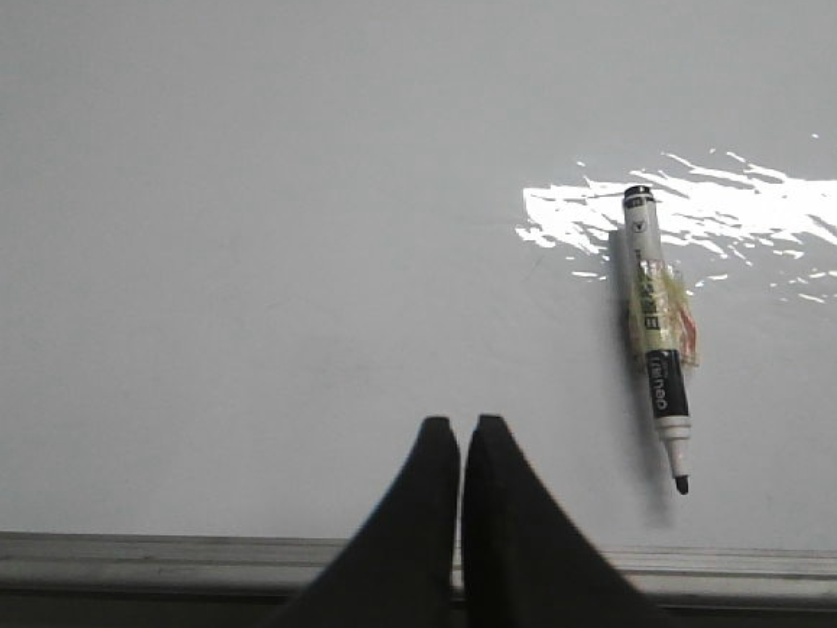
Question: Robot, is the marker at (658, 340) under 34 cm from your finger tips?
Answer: yes

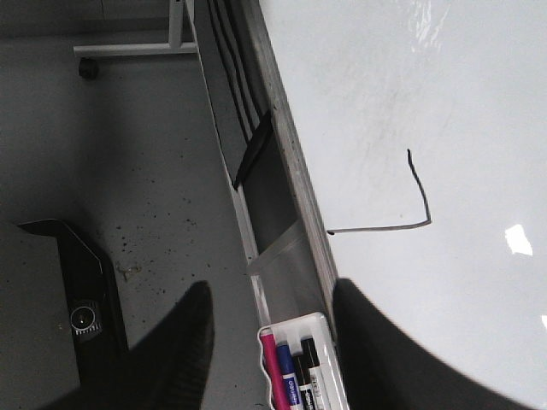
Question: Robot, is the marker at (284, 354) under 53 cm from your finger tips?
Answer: yes

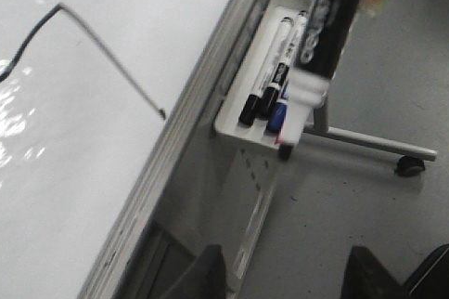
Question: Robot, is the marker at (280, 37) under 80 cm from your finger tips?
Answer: yes

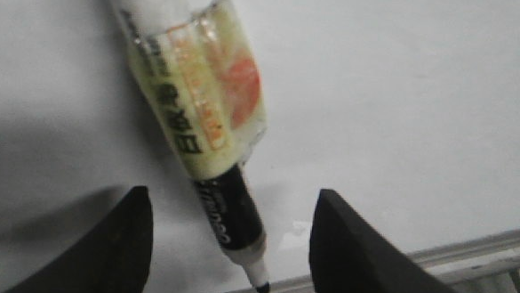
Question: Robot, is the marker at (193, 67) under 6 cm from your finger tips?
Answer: yes

